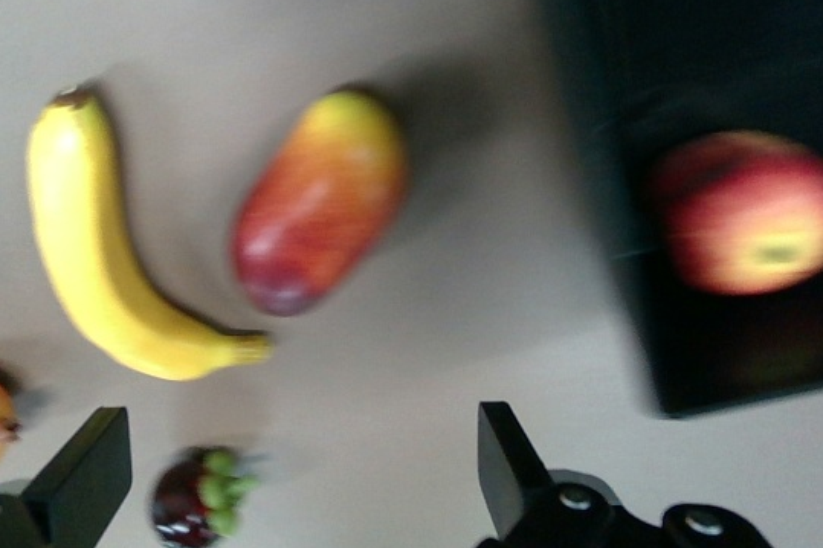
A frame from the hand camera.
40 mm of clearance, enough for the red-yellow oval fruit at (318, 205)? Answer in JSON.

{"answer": false}

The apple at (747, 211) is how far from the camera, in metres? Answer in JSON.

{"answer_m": 0.241}

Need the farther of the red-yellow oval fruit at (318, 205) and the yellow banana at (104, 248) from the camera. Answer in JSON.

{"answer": "yellow banana"}

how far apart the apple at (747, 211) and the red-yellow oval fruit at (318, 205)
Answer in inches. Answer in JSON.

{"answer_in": 7.0}

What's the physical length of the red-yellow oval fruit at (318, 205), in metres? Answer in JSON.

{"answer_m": 0.115}

